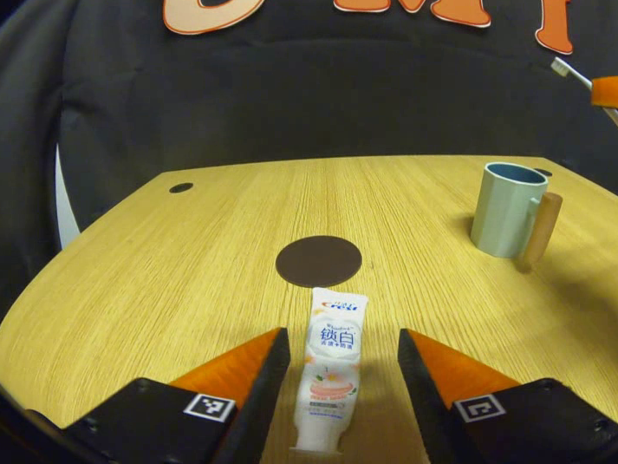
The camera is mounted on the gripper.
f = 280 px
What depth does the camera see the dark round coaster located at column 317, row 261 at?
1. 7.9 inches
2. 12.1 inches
2. 12.1 inches
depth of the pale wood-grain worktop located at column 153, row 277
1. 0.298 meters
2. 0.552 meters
1. 0.298 meters
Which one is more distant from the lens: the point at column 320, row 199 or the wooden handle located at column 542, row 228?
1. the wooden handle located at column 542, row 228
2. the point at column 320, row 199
2. the point at column 320, row 199
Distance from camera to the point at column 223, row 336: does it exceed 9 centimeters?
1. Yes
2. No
1. Yes
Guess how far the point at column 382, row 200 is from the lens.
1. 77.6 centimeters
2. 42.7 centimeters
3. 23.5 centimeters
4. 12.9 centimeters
2. 42.7 centimeters
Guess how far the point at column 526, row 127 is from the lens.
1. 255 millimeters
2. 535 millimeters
2. 535 millimeters
